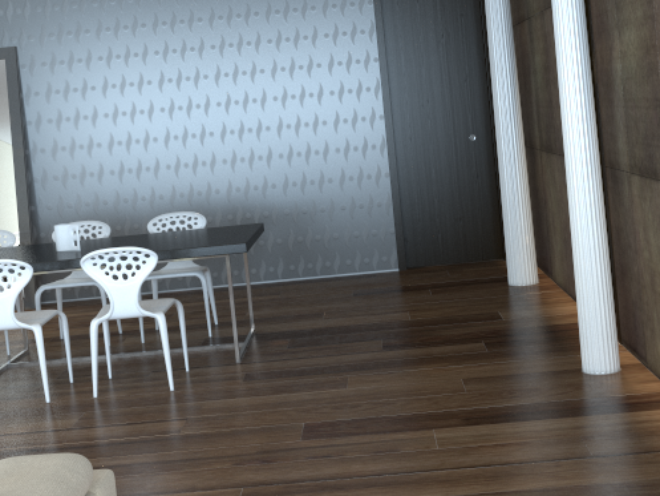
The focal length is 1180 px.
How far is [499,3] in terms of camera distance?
8.74 m

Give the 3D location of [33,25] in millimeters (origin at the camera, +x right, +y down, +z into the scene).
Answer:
(-2611, -1953, 10235)

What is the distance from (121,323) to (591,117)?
444cm

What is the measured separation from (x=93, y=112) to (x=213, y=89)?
108 cm

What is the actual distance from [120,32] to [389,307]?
3635mm

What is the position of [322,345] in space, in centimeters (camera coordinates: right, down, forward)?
(-5, 61, 749)

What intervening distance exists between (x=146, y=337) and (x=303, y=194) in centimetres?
249

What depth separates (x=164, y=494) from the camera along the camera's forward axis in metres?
4.83

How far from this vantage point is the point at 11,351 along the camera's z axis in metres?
8.32

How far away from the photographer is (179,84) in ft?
33.7

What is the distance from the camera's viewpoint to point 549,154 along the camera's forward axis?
857 centimetres

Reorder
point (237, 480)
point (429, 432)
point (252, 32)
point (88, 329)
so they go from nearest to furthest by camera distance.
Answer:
1. point (237, 480)
2. point (429, 432)
3. point (88, 329)
4. point (252, 32)

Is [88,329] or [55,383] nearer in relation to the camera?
[55,383]

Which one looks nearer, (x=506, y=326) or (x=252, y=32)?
(x=506, y=326)

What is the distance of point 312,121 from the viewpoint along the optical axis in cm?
1027

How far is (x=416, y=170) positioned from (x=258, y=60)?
170 centimetres

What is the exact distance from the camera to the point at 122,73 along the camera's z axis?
33.7 ft

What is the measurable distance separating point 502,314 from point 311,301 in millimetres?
1842

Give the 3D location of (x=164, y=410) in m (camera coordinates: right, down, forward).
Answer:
(-0.86, 0.84, 6.21)

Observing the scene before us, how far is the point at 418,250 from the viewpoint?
34.4ft

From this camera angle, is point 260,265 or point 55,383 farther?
point 260,265

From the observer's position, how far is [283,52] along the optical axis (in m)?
10.2

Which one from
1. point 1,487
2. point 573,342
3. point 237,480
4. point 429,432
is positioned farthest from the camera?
point 573,342
